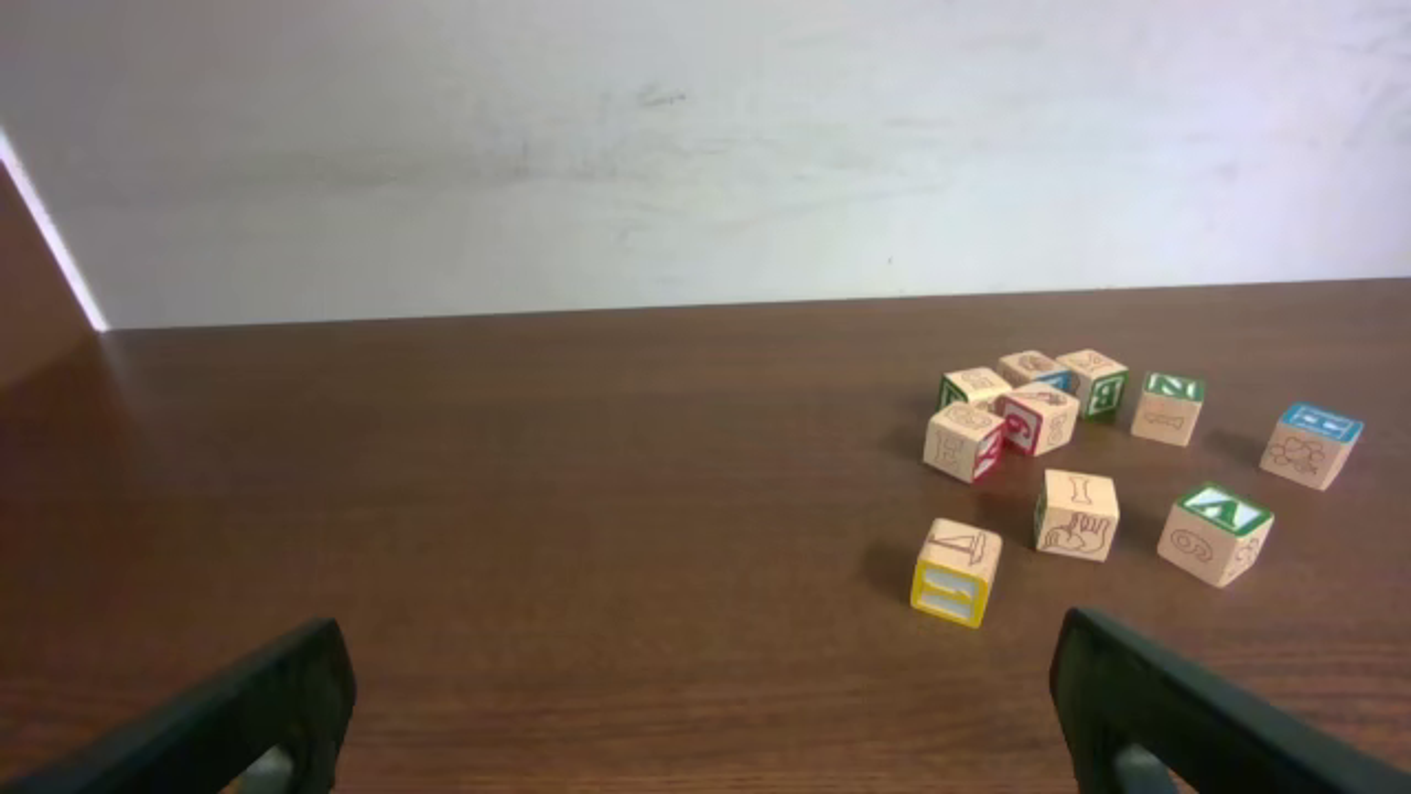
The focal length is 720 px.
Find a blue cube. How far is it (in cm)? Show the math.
Position in the image: (1312, 444)
Edge pixels: (1297, 481), (1324, 411)
Size in pixels = √((1324 - 1297)² + (481 - 411)²) = 75 px
Physical size ≈ 4.0 cm
Distance = focal length × physical size / size in pixels = 720 × 4.0 / 75 = 38.4 cm
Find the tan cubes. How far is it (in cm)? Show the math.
Position in the image: (960, 572)
Edge pixels: (941, 619), (969, 526)
Size in pixels = √((969 - 941)² + (619 - 526)²) = 97 px
Physical size ≈ 4.3 cm
Distance = focal length × physical size / size in pixels = 720 × 4.3 / 97 = 31.9 cm
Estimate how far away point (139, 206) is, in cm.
59.1
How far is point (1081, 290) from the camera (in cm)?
62.7
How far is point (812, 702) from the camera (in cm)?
28.4
